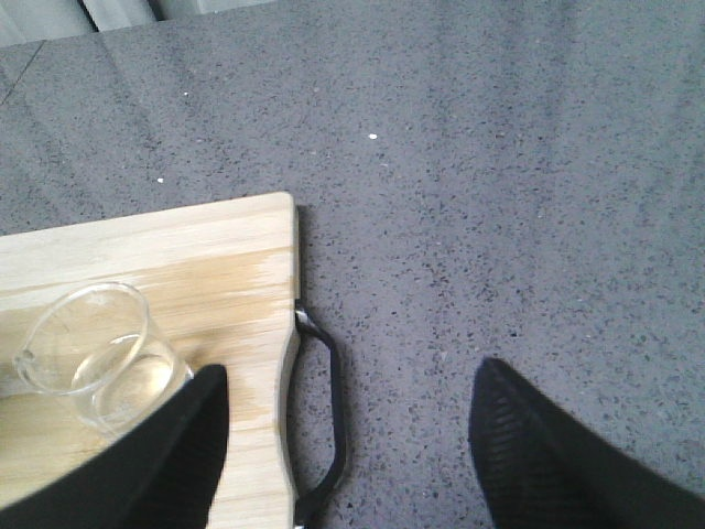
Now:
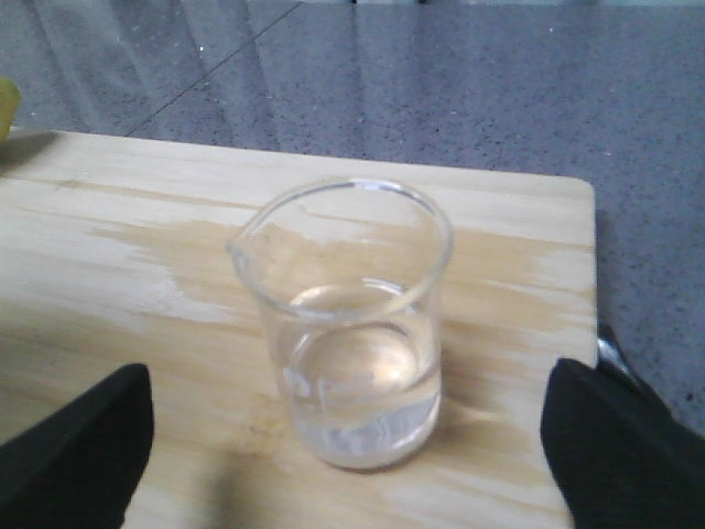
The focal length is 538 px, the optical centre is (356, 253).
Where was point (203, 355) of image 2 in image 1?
[36, 416]
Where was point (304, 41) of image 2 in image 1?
[56, 89]
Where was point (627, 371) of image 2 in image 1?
[314, 325]
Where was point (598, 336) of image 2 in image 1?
[295, 310]
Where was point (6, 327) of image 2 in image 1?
out of view
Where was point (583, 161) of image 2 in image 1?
[297, 164]
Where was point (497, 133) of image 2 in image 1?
[235, 153]
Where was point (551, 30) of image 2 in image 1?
[270, 33]
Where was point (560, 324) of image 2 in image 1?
[270, 310]
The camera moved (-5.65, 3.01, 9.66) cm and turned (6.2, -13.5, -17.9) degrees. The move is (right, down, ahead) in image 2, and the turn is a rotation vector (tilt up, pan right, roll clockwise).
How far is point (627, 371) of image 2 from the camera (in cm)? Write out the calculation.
In image 1: (314, 325)
Lens distortion: small
Corrected for the turn = (314, 325) rotated by (-6.2, 13.5, 17.9) degrees = (410, 388)
Parallax in x = 410 − 627 = -217 px
Pixels from centre = 410 − 356 = 54 px
Depth = (focal length × move right − pixels from centre × move ahead) ÷ parallax = (538 × (-5.65) − 54 × 9.66) ÷ (-217) = (-3039.7 − 521.64) ÷ (-217) = -3561.34 ÷ (-217) = 16.4 cm
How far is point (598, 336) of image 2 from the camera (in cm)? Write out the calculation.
In image 1: (295, 310)
Lens distortion: small
Corrected for the turn = (295, 310) rotated by (-6.2, 13.5, 17.9) degrees = (396, 367)
Parallax in x = 396 − 598 = -202 px
Pixels from centre = 396 − 356 = 40 px
Depth = (focal length × move right − pixels from centre × move ahead) ÷ parallax = (538 × (-5.65) − 40 × 9.66) ÷ (-202) = (-3039.7 − 386.4) ÷ (-202) = -3426.1 ÷ (-202) = 17.0 cm
